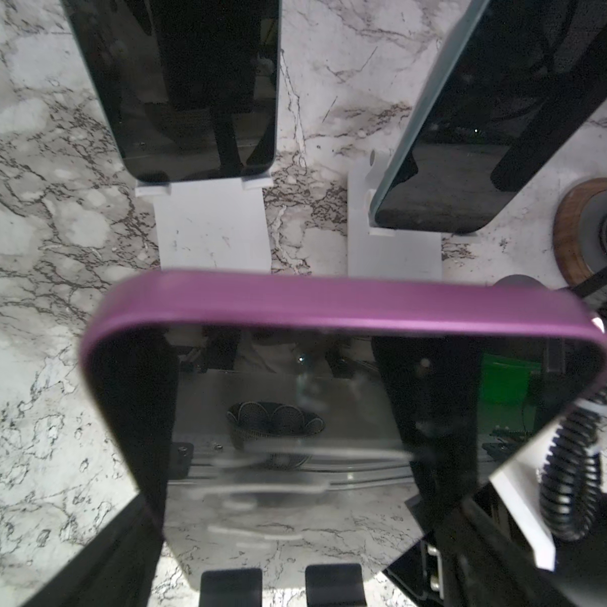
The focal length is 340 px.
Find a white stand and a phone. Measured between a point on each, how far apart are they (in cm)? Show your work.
White stand: pixel (209, 216), depth ~ 20.3 cm
Phone: pixel (182, 59), depth ~ 12.3 cm
Offset across the image ~ 3.4 cm
Depth offset = 20.3 - 12.3 = 8.0 cm
Total distance = sqrt(offset across the image**2 + depth offset**2) = sqrt(3.4**2 + 8.0**2) = 8.7 cm
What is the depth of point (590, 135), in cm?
26.5
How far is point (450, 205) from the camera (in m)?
0.17
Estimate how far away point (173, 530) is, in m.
0.08
